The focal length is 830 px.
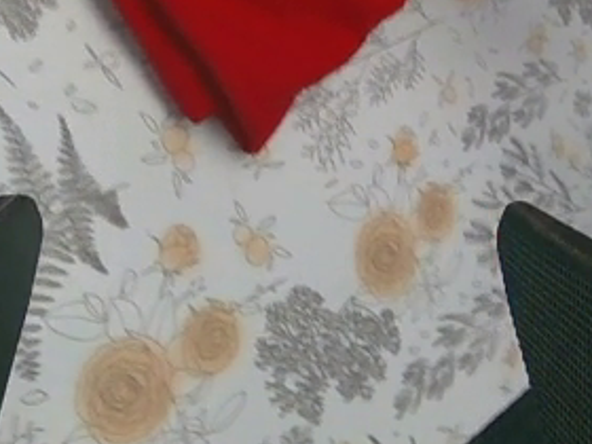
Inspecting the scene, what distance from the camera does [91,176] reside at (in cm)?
31.0

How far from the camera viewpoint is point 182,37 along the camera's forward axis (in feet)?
1.020

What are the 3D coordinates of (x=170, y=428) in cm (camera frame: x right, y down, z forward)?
(-4.9, 7.8, 33.0)

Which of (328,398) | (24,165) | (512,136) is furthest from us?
(512,136)

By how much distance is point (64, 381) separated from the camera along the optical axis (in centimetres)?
30.3

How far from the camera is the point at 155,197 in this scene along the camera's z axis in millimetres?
327

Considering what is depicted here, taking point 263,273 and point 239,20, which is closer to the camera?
point 239,20

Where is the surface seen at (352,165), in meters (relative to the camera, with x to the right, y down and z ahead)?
(0.026, -0.027, 0.394)

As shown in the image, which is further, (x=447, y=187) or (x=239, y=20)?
(x=447, y=187)

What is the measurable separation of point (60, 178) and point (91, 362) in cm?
6.8

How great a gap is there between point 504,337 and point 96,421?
9.46 inches

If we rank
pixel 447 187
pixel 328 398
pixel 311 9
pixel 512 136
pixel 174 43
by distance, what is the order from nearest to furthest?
pixel 174 43 → pixel 311 9 → pixel 328 398 → pixel 447 187 → pixel 512 136

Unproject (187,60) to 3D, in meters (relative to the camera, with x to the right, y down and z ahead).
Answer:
(-0.043, -0.063, 0.319)

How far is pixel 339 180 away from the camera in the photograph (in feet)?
1.277

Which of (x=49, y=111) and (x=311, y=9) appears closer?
(x=49, y=111)

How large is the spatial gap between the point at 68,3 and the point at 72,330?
12.1cm

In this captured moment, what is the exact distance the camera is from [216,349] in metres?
0.345

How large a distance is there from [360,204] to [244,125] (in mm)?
87

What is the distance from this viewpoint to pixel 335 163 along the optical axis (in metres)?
0.387

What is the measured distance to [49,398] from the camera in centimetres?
29.9

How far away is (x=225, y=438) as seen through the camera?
347 mm

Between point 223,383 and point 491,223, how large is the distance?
0.188m

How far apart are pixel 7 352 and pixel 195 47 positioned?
19.6 cm
